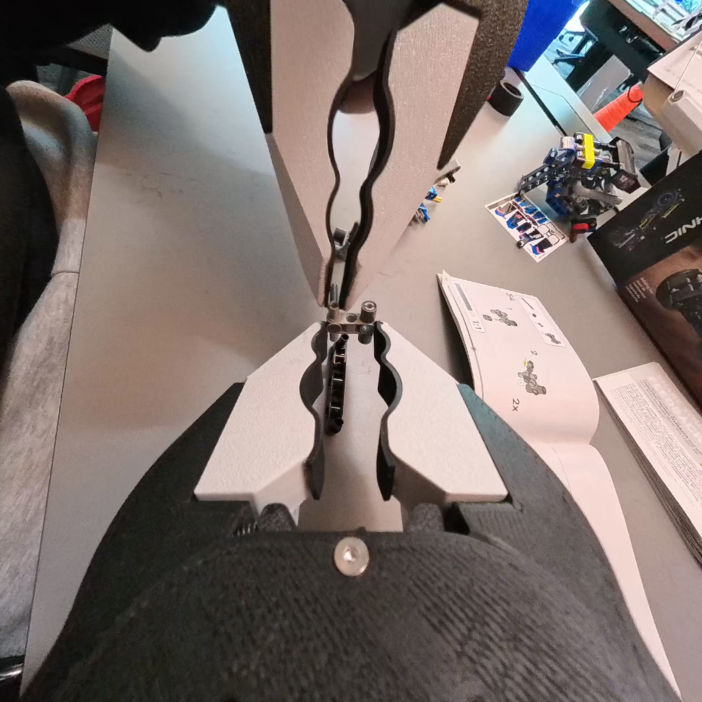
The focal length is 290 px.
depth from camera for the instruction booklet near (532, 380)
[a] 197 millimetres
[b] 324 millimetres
[a] 197 millimetres
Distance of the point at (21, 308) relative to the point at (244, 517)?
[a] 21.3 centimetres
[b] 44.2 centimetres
[a] 21.3 centimetres
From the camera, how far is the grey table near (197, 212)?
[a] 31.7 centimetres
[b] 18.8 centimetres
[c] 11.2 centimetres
[b] 18.8 centimetres
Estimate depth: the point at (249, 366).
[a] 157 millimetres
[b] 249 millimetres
[a] 157 millimetres
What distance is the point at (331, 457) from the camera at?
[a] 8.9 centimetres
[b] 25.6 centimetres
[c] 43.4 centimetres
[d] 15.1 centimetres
[d] 15.1 centimetres
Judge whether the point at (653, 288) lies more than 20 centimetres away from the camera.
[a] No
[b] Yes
[b] Yes
